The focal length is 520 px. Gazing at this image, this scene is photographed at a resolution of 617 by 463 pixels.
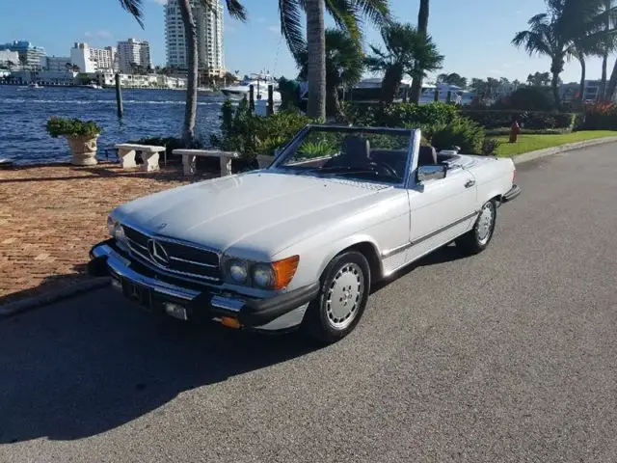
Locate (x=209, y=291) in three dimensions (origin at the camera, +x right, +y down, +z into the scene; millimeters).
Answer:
(-628, 383, 3277)

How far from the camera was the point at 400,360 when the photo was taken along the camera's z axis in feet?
11.8

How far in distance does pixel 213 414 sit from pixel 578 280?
399 cm

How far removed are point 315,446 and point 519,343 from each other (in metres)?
1.92

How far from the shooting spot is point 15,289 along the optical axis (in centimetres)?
461

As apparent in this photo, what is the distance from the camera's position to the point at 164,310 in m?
3.33

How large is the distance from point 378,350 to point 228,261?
1.31 m

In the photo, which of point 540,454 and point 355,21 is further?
point 355,21

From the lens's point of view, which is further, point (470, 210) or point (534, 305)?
point (470, 210)

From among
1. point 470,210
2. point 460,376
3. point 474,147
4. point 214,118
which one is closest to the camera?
point 460,376

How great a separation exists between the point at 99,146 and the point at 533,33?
2937 cm

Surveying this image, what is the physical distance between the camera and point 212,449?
2.68 m

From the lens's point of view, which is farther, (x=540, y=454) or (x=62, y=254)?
(x=62, y=254)

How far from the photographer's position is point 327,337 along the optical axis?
367cm

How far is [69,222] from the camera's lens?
266 inches

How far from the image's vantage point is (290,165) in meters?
5.22

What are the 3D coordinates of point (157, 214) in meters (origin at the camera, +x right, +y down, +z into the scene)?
(-1.09, -0.12, 3.72)

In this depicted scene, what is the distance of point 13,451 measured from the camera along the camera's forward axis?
266 cm

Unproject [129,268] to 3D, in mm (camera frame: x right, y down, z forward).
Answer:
(-1266, 263, 3652)

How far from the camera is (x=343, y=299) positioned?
374 cm

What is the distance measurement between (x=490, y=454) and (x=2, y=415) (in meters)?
2.71

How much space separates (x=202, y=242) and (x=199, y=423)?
1.08 meters

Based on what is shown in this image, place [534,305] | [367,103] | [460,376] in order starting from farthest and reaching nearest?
[367,103] → [534,305] → [460,376]
